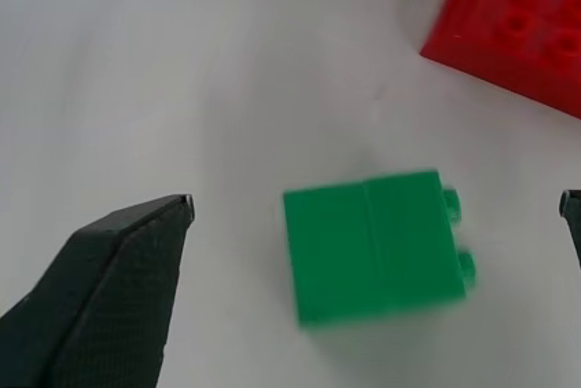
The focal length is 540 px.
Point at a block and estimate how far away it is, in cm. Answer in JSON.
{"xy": [375, 264], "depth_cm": 12.1}
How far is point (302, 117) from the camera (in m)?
0.170
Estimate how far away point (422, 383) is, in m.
0.138
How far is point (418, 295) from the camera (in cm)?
12.0
